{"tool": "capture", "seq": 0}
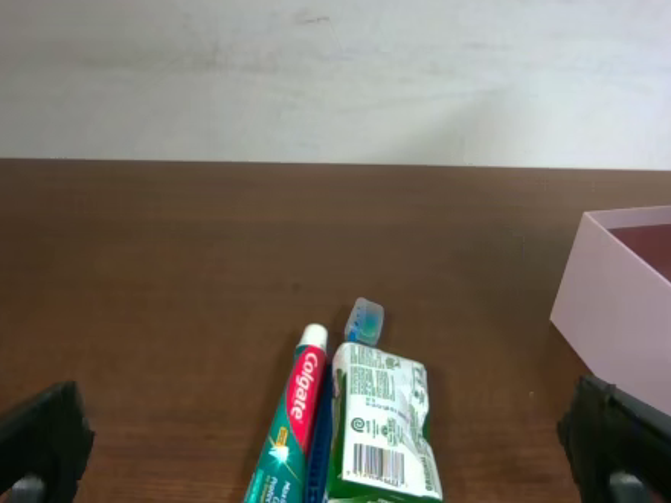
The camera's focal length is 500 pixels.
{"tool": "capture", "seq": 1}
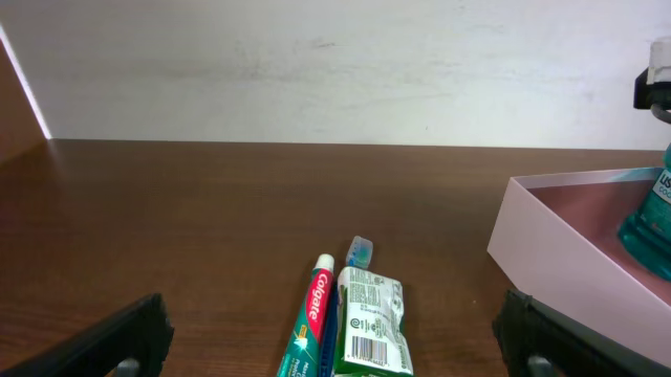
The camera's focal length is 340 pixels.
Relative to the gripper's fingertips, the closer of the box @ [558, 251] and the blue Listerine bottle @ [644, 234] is the box.
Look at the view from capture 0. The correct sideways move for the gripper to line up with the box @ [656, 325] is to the right.
